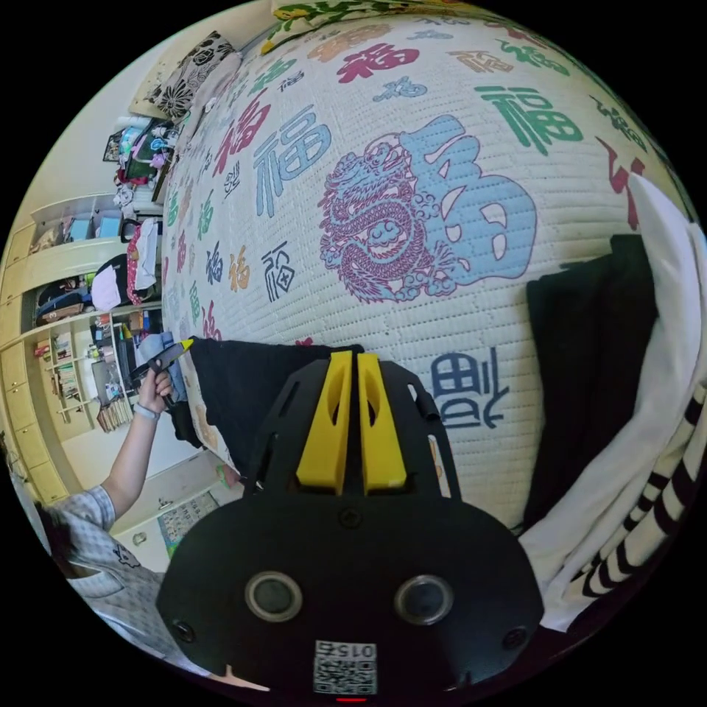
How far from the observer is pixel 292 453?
0.065 metres

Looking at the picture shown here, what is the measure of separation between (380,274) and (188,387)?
2.322 feet

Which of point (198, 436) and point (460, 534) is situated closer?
point (460, 534)

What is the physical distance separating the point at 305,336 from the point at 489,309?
0.505 feet

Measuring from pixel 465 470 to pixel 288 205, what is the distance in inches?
11.52

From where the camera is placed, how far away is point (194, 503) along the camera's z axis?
1.223m

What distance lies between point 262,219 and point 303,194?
0.065m

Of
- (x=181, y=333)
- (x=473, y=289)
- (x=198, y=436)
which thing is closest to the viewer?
(x=473, y=289)

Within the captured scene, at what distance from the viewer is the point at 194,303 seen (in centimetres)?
35.1

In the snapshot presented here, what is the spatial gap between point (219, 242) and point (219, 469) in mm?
1930

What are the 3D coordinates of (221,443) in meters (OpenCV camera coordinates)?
(-0.358, 0.224, 0.456)

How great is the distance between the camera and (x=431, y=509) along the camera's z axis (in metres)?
0.045

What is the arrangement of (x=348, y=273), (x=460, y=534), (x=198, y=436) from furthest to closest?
(x=198, y=436) > (x=348, y=273) > (x=460, y=534)

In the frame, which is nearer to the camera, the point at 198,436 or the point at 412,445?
the point at 412,445

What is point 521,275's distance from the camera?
0.098 meters

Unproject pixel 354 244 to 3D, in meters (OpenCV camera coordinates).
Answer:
(-0.001, -0.088, 0.146)

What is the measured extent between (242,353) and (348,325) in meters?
0.170

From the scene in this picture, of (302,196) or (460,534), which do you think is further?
(302,196)

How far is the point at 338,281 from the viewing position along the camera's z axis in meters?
0.160

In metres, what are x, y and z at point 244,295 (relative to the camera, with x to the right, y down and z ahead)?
(-0.142, -0.080, 0.234)

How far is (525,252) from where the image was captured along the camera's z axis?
9.3 cm

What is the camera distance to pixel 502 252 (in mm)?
100

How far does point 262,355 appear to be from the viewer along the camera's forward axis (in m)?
0.230
